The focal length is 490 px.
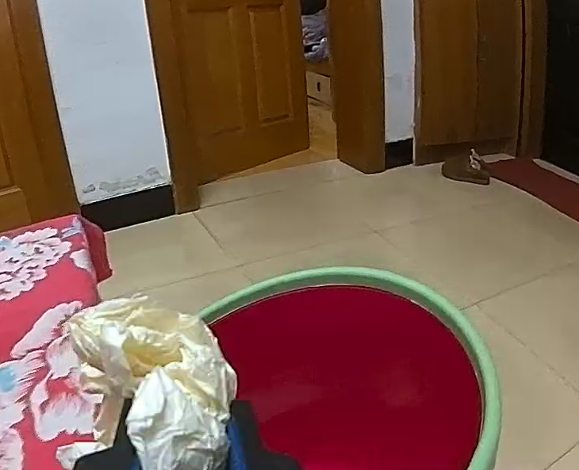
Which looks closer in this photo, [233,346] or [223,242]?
[233,346]

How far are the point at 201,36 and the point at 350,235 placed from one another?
99.4 centimetres

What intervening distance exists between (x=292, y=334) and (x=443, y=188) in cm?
177.2

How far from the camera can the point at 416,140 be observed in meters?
2.21

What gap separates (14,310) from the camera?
0.32 metres

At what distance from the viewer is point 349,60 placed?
207.0 centimetres

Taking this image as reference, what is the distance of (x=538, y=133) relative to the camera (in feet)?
7.85

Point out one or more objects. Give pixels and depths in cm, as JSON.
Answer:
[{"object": "crumpled cream paper wad", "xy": [159, 376], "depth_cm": 10.2}, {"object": "green-rimmed red basin", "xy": [350, 399], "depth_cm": 40.0}]

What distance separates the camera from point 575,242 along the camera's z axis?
1.58 metres

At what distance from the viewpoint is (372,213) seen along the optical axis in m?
1.79

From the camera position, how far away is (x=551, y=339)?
3.645 ft

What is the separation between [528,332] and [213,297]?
0.86 metres

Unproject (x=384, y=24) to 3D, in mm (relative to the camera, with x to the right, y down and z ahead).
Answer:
(433, -884, 1909)

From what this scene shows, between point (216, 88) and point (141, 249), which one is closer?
point (141, 249)

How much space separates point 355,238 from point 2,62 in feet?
4.56

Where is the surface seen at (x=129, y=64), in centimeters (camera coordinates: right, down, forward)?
(-51.2, -59.0, 151.8)

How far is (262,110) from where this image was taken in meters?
2.21

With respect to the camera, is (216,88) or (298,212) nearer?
(298,212)
